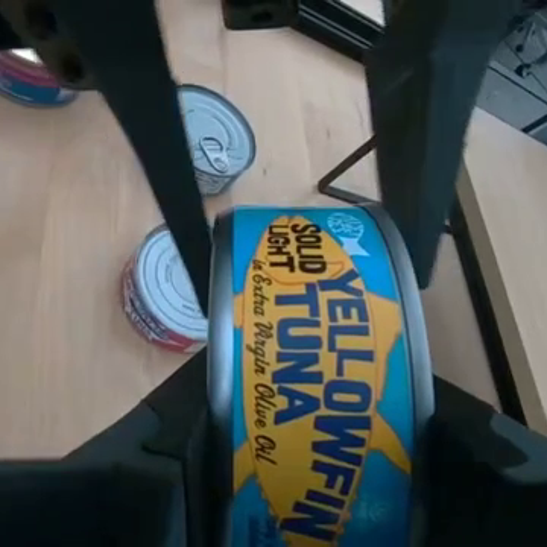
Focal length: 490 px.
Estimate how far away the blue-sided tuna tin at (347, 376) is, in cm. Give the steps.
Physical size ~ 3.4 cm
Edges: (208, 378), (430, 375)
Size in the image = sqrt((430 - 208)**2 + (378 - 375)**2) = 222 px
Distance = focal length * physical size / size in the image = 490 * 3.4 / 222 = 7.5 cm
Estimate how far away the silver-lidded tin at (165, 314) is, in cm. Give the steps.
Physical size ~ 7.0 cm
Edges: (138, 248), (180, 351)
Size in the image = sqrt((180 - 138)**2 + (351 - 248)**2) = 111 px
Distance = focal length * physical size / size in the image = 490 * 7.0 / 111 = 30.9 cm
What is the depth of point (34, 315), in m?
0.29
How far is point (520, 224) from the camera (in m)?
0.35
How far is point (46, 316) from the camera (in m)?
0.29
